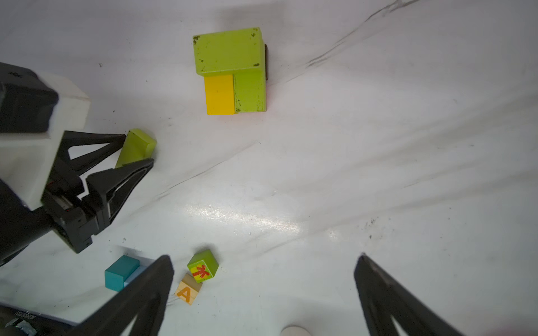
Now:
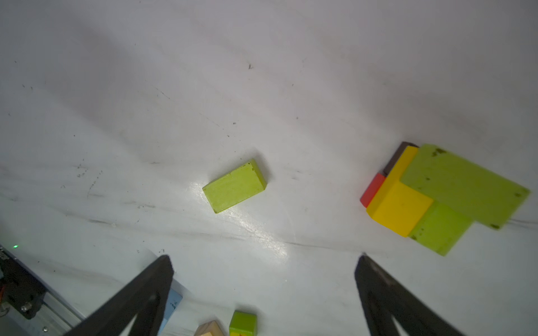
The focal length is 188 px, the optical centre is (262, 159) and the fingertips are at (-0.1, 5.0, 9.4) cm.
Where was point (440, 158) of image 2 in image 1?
[199, 42]
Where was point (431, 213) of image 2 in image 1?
[236, 84]
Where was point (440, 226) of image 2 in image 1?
[247, 90]
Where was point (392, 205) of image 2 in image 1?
[212, 96]
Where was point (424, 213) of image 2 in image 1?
[233, 87]
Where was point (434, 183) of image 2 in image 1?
[208, 61]
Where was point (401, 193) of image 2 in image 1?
[211, 82]
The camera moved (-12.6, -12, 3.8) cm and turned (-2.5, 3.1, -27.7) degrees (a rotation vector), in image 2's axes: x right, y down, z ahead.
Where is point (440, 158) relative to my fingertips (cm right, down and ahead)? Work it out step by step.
In image 1: (199, 42)
Lens distortion: small
With the camera's turn undone = (199, 42) rotated by (2.5, -3.1, 27.7) degrees = (253, 10)
Disparity in x = 253 - 440 = -187 px
Pixels from centre = 253 - 262 = -9 px
Depth = (focal length · move right - pixels from centre · move ahead) / disparity = (188 · (-12.6) - (-9) · 3.8) / (-187) = (-2368.8 - (-34.2)) / (-187) = -2334.6 / (-187) = 12.5 cm
Right of the camera = (x - centre x) · depth / focal length = (440 - 262) · 12.5 / 188 = 11.8 cm
Down from the camera = (y - centre y) · depth / focal length = (158 - 159) · 12.5 / 188 = -0.1 cm
From the fingertips = (right, down, depth) - fingertips = (11.8, -0.1, 12.5) - (-0.1, 5.0, 9.4) = (11.9, -5.1, 3.1) cm
If I closed now, would that point be between the fingertips? no
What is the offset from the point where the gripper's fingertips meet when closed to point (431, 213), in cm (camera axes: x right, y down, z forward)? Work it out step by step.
In image 1: (236, 84)
Lens distortion: small
With the camera's turn undone = (236, 84) rotated by (2.5, -3.1, 27.7) degrees = (266, 68)
Disparity in x = 266 - 431 = -165 px
Pixels from centre = 266 - 262 = 4 px
Depth = (focal length · move right - pixels from centre · move ahead) / disparity = (188 · (-12.6) - 4 · 3.8) / (-165) = (-2368.8 - 15.2) / (-165) = -2384 / (-165) = 14.4 cm
Right of the camera ≈ 13.0 cm
Down from the camera ≈ 4.0 cm
From the fingertips = (right, down, depth) - fingertips = (13.0, 4.0, 14.4) - (-0.1, 5.0, 9.4) = (13.1, -1.0, 5.0) cm
If I closed now, would that point be between the fingertips? no
